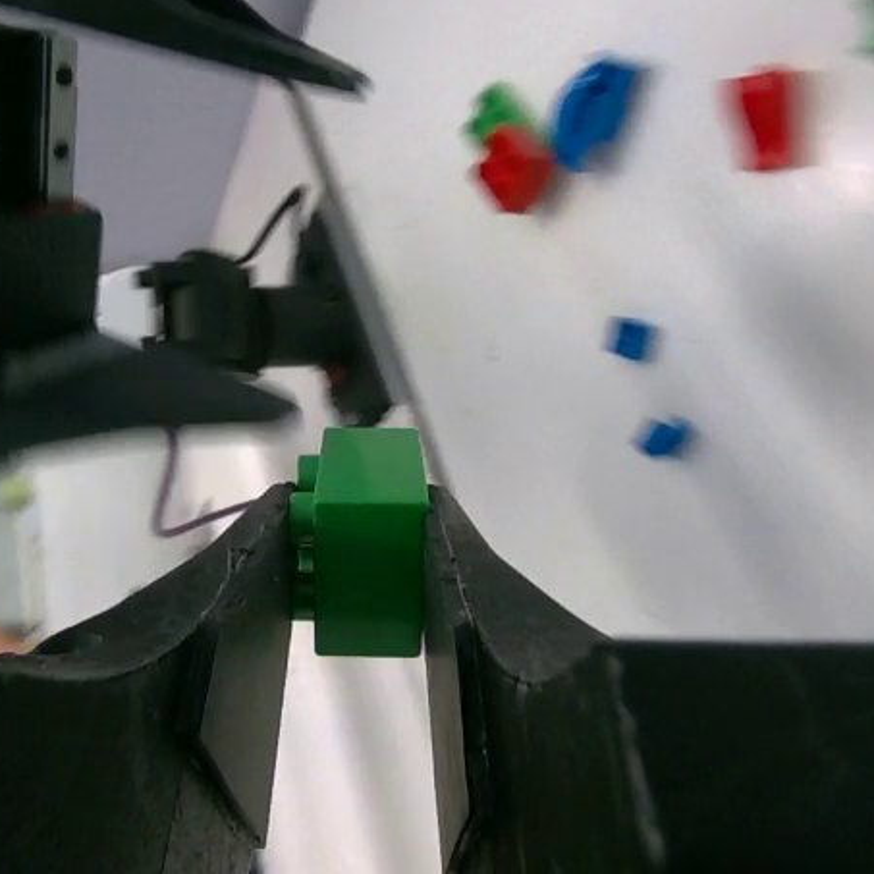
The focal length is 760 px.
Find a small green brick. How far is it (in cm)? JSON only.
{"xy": [369, 498], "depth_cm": 12.6}
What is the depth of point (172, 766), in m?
0.063
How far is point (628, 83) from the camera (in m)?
0.324
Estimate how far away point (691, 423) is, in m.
0.309
